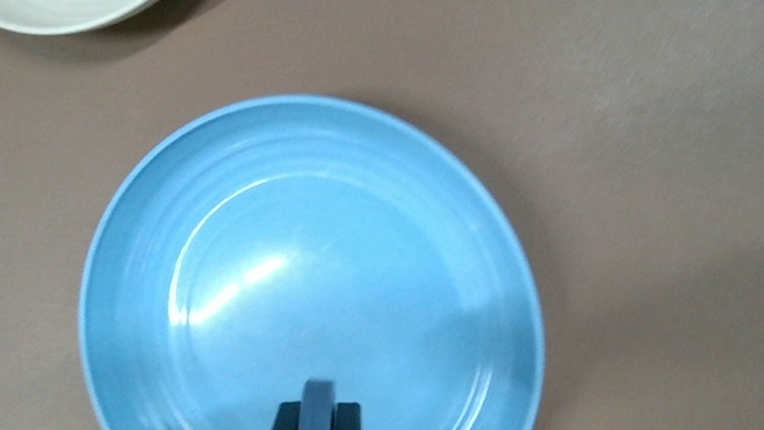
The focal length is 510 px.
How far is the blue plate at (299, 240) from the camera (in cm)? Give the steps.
Actual size ≈ 19.1 cm
Edge pixels: (82, 292), (535, 290)
Apparent size = √((535 - 82)² + (292 - 290)²) = 453 px
Depth = focal length · actual size / apparent size = 510 · 19.1 / 453 = 21.5 cm
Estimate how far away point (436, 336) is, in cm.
21.2
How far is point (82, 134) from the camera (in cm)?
25.5
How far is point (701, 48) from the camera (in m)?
0.192
